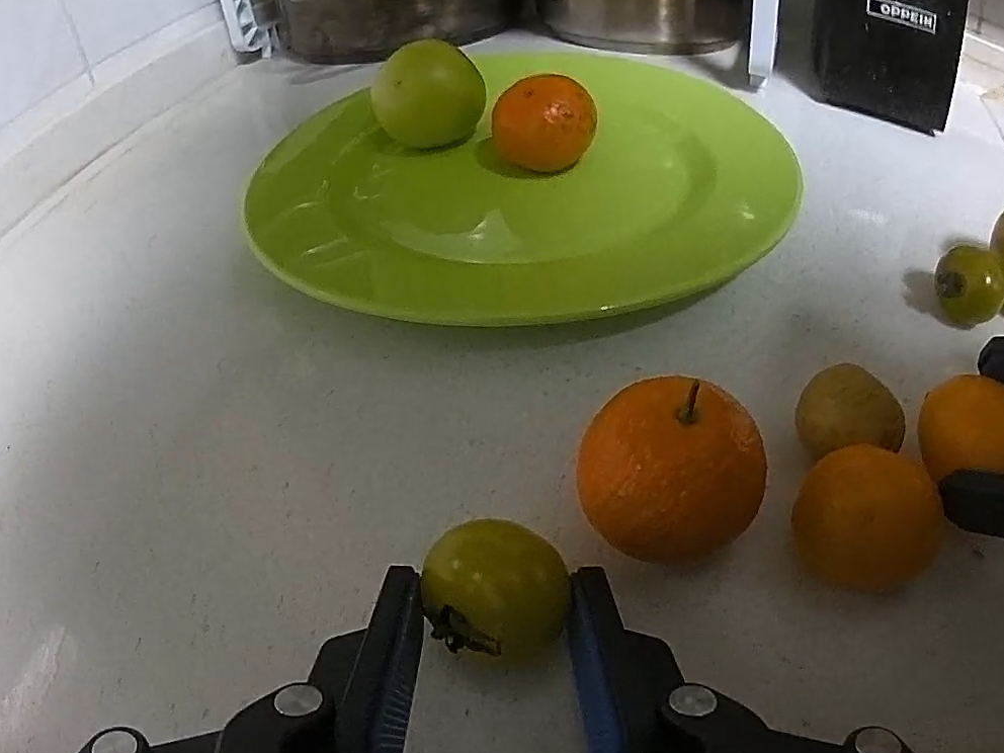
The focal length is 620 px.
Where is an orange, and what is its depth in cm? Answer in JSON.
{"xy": [672, 457], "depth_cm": 11.5}
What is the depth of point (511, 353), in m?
0.18
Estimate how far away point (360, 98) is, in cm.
27.8
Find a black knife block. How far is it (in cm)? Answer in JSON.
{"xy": [886, 1], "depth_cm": 23.1}
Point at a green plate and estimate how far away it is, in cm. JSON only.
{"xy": [683, 188], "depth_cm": 22.3}
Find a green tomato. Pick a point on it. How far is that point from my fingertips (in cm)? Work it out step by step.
Where the fingertips would meet: at (492, 589), depth ~ 13.1 cm
Green tomato: at (492, 581), depth ~ 10.7 cm
Forward = object depth - fingertip depth = 10.7 - 13.1 = -2.4 cm
Right of the fingertips ~ 0.0 cm
Down from the fingertips ~ -0.8 cm
Straight-line distance = sqrt(forward**2 + right**2 + down**2) = sqrt((-2.4)**2 + 0.0**2 + (-0.8)**2) = 2.5 cm
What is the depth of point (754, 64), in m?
0.28
